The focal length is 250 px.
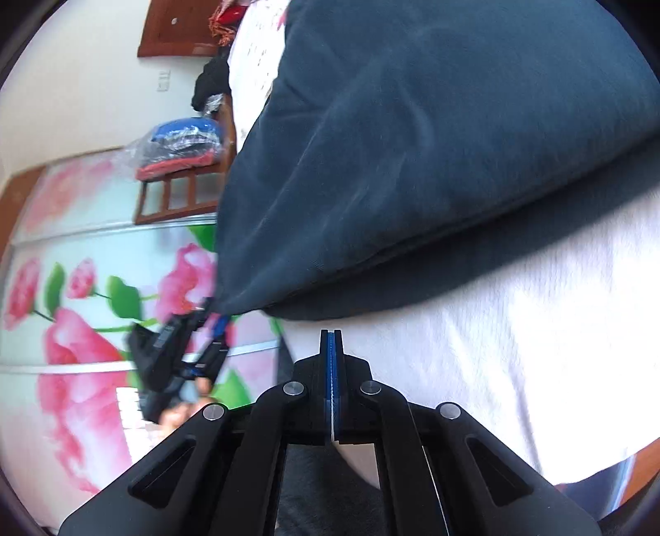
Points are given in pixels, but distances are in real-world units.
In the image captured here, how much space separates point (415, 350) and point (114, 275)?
4.590ft

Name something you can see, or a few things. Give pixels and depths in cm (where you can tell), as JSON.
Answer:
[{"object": "flowered wardrobe door", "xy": [83, 309]}, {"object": "pants", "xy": [413, 144]}, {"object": "sheet", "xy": [516, 351], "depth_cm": 7.1}]

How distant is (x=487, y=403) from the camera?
80 mm

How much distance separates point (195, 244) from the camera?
1244mm

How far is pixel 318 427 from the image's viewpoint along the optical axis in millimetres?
64

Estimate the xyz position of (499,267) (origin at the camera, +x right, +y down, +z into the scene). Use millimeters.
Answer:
(61, -3, 77)

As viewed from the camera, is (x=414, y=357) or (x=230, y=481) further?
(x=414, y=357)

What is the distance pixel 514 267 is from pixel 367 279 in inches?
3.26

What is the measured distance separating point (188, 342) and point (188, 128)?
1.14 m

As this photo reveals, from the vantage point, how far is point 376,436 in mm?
61

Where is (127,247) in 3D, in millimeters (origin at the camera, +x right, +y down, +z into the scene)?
(-1076, -154, 1039)

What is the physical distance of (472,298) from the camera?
89 millimetres

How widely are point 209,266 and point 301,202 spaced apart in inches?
48.75

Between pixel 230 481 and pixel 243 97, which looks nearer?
pixel 230 481

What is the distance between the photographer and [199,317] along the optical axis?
263 millimetres

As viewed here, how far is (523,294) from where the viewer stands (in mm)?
69

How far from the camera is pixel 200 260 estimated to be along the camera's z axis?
121.7cm

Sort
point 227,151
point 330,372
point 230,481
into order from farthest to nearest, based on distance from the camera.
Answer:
point 227,151, point 330,372, point 230,481
